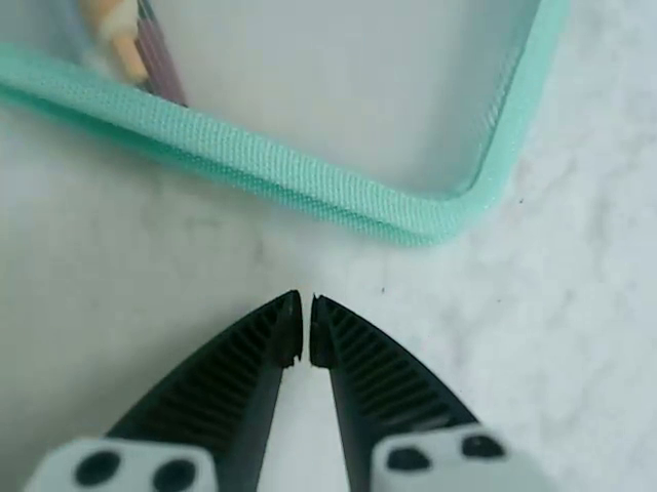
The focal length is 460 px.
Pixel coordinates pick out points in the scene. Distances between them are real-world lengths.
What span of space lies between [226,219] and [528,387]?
12.4 cm

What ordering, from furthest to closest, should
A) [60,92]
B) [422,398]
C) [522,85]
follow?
[522,85]
[60,92]
[422,398]

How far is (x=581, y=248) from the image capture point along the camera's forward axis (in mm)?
180

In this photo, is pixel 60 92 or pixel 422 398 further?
pixel 60 92

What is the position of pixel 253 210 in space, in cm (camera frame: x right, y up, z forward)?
(-3.0, 1.2, 15.9)

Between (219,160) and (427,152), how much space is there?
0.248ft

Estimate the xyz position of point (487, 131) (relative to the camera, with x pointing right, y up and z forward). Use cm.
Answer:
(5.6, 4.3, 17.4)

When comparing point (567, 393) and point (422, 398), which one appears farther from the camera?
point (567, 393)

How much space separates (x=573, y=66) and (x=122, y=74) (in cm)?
16.7

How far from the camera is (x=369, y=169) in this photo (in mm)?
168

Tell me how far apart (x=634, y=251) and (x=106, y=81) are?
19.8 cm

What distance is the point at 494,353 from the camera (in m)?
0.171

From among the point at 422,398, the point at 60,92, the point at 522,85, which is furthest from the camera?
the point at 522,85

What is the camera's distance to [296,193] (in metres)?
0.158

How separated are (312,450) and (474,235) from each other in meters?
0.096

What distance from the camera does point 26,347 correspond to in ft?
0.479

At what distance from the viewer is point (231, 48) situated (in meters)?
0.163

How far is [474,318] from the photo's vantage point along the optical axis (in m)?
0.171

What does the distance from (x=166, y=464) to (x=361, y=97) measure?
0.135 meters

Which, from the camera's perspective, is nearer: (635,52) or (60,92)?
(60,92)

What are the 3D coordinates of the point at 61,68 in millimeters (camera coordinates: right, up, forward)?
(-83, 53, 138)

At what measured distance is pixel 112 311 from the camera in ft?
0.497

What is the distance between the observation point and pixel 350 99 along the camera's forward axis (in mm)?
169
